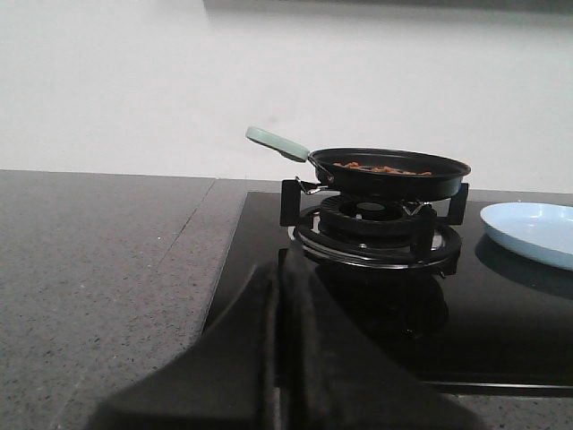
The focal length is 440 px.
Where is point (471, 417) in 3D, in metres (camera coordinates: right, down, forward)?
(0.023, 0.028, 0.056)

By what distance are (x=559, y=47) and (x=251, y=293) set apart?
0.78 meters

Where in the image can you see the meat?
(384,167)

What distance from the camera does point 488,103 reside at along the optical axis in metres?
0.72

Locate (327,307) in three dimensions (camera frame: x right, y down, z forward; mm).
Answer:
(8, 23, 91)

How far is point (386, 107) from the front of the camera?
71.9cm

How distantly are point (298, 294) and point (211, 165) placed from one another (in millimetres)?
663

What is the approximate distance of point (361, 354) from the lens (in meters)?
0.07

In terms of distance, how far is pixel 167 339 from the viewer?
0.29 m

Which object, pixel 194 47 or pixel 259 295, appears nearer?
pixel 259 295

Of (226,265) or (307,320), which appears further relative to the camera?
(226,265)

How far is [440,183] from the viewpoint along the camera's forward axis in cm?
40.1

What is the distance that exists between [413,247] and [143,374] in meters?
0.26

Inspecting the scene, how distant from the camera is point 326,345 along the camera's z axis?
0.07m

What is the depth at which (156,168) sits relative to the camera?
0.75 meters

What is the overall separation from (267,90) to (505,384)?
55.4 cm

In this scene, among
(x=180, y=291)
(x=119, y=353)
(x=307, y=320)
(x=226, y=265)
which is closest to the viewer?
(x=307, y=320)

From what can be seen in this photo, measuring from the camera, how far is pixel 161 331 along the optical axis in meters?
0.30
